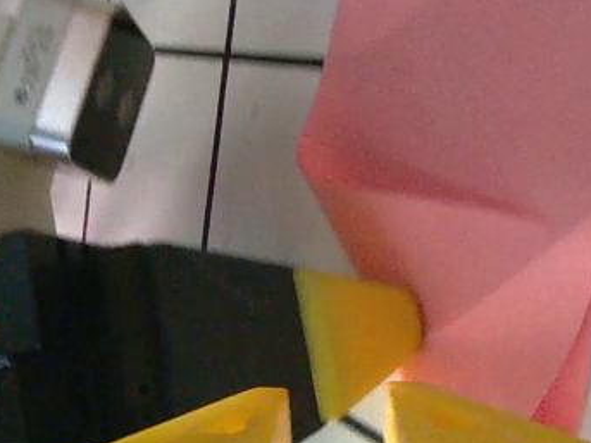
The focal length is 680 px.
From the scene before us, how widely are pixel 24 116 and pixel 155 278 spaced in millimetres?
51

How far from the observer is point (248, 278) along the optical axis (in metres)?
0.153

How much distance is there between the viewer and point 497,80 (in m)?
0.158

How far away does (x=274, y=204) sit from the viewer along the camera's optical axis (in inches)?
8.72

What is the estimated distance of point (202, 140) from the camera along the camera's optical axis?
0.252 m

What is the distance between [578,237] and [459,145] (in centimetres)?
3.7

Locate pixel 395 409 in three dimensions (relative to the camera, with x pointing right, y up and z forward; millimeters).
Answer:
(12, -22, 82)

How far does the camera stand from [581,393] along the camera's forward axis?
145mm

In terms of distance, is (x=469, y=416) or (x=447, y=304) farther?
(x=447, y=304)

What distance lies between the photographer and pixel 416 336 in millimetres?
173

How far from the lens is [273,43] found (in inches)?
8.67

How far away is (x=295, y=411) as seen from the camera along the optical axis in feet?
0.492

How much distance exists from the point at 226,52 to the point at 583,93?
0.441 ft

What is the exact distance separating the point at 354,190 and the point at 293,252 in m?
0.037

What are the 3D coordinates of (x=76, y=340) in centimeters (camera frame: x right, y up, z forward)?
(-4.7, -2.5, 15.0)

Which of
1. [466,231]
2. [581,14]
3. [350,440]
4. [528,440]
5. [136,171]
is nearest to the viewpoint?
[528,440]

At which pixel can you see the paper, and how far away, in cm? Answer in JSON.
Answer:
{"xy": [509, 9], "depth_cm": 15.5}

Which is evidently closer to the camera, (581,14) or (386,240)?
(581,14)
